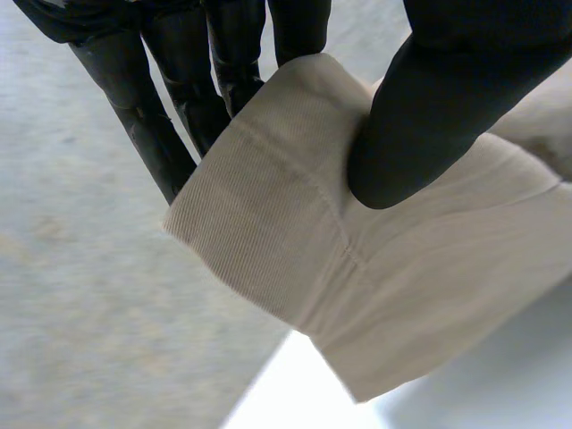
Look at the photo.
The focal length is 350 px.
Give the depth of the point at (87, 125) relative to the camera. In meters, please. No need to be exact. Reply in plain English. In this image, the depth of the point at (87, 125) is roughly 0.56 meters.
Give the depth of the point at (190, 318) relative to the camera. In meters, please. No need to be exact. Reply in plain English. In this image, the depth of the point at (190, 318) is roughly 0.58 meters.
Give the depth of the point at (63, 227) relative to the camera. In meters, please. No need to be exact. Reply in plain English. In this image, the depth of the point at (63, 227) is roughly 0.53 meters.
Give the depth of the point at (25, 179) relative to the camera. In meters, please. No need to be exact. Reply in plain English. In this image, the depth of the point at (25, 179) is roughly 0.52 meters.
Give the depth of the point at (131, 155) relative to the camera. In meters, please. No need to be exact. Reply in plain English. In this image, the depth of the point at (131, 155) is roughly 0.58 meters.
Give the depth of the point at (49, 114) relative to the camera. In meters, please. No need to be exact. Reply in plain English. In this image, the depth of the point at (49, 114) is roughly 0.55 meters.
